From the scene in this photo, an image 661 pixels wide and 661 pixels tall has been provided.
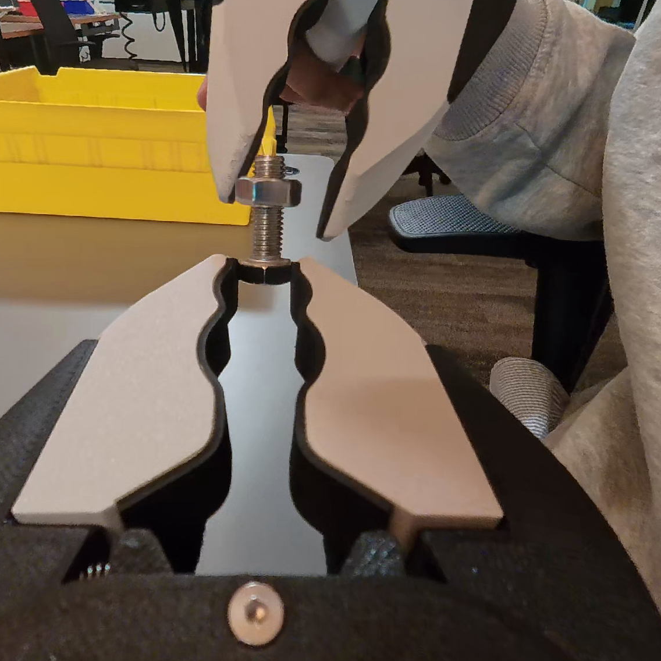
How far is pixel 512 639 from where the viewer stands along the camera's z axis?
54mm

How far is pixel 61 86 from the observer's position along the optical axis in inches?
19.33

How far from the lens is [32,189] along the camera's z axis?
1.242 feet

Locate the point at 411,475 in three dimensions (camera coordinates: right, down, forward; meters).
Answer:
(0.011, 0.021, 0.073)

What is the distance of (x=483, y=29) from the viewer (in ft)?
0.48

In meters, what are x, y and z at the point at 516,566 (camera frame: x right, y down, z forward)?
(0.022, 0.028, 0.064)

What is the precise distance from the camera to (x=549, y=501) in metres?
0.07

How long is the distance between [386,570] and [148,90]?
1.919 feet

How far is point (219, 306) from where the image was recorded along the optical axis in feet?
0.34

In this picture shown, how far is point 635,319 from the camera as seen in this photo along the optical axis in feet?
0.64

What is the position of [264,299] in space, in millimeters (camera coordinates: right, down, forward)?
(-51, -24, 330)

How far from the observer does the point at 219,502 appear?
78 mm

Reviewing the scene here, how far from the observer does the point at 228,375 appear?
10.33 inches
